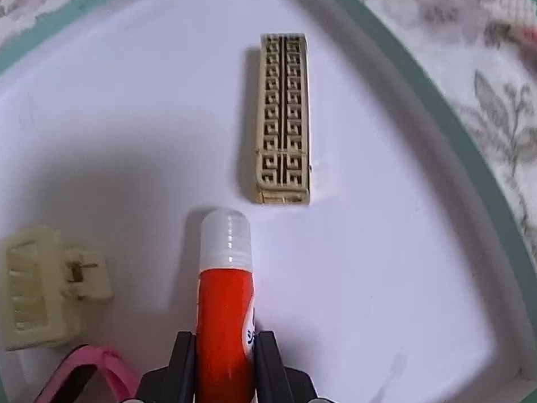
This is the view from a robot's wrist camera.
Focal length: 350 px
- Would it be false to say the pink watch seen at x=96, y=365 is to the right of the gold patterned bar clip seen at x=283, y=124 from the camera's view?
- Yes
- With image x growing to the right, if the target is the white cap seen at x=226, y=242 and the gripper is at the pink watch seen at x=96, y=365, is the error (target x minus gripper x) positive or negative?
- Positive
- If y coordinates were measured upward from the bottom edge of the photo, which of the white cap seen at x=226, y=242 or the pink watch seen at x=96, y=365 would have the smaller y?
- The pink watch
